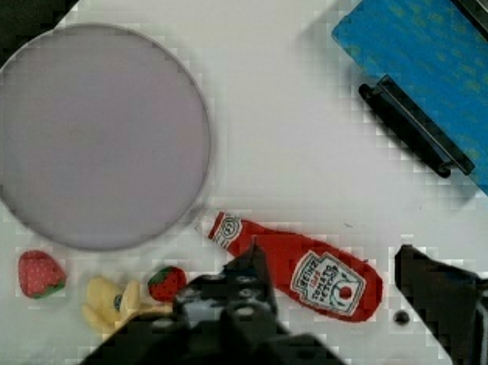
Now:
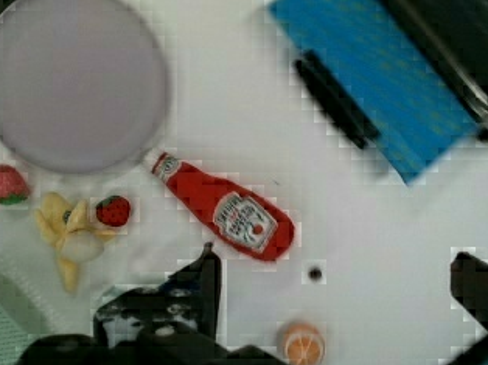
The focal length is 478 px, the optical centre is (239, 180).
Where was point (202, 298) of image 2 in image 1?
on the gripper
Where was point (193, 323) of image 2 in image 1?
on the gripper
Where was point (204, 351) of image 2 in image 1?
on the gripper
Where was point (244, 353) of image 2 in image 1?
on the gripper
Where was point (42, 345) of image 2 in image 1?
on the gripper
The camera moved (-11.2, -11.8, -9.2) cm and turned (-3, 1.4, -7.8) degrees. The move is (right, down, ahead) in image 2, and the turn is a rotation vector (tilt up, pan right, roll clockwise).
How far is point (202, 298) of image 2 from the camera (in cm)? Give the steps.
In image 1: it moves with the camera, so can't triangulate
Depth by eye ≈ 12.0 cm
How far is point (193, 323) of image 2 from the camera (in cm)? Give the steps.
In image 1: it moves with the camera, so can't triangulate
Depth by eye ≈ 10.8 cm
